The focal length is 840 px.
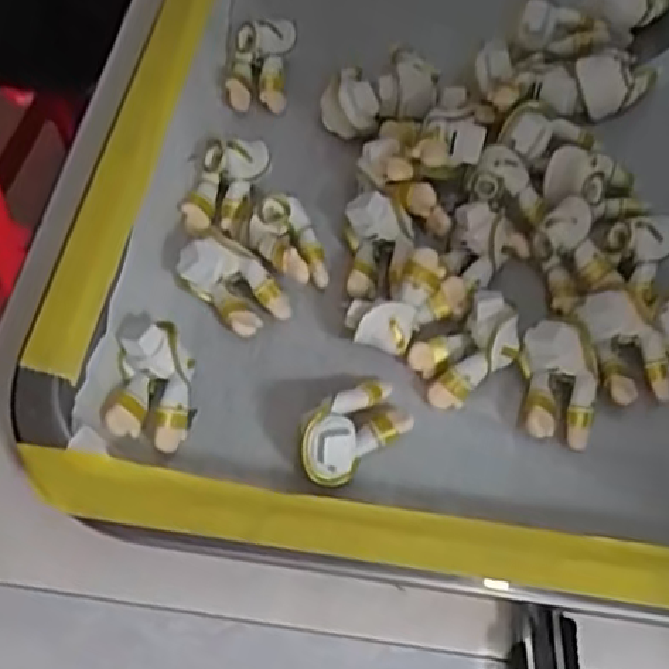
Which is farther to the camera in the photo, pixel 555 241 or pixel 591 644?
pixel 555 241

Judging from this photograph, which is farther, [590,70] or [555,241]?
[590,70]

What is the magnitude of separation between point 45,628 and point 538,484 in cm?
12.3

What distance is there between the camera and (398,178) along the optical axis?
0.774 feet

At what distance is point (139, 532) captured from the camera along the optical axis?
183 millimetres

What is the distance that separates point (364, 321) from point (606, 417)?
0.067m

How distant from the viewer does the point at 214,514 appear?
0.604 feet

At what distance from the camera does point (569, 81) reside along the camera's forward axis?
262 millimetres

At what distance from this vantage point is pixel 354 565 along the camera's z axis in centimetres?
17.7

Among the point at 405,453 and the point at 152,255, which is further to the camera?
the point at 152,255

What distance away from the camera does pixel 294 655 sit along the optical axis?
18.6 centimetres

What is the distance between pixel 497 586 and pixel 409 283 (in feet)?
0.259

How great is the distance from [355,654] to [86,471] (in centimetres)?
7.4

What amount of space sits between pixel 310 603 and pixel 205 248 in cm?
9.6

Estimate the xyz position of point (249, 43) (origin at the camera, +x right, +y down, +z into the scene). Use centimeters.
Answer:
(-2.6, -9.0, 27.4)

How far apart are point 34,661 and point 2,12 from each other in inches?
20.37

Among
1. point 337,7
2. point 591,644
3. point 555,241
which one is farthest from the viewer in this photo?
point 337,7

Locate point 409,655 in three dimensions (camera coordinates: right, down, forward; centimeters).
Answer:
(1.7, 7.4, 18.6)

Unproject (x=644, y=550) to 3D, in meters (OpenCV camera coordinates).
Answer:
(0.069, 0.048, 0.180)

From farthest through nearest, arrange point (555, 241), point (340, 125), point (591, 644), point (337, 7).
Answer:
1. point (337, 7)
2. point (340, 125)
3. point (555, 241)
4. point (591, 644)

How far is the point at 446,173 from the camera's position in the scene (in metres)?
0.248

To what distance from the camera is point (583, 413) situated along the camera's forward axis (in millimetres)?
205

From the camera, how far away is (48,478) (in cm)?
18.9
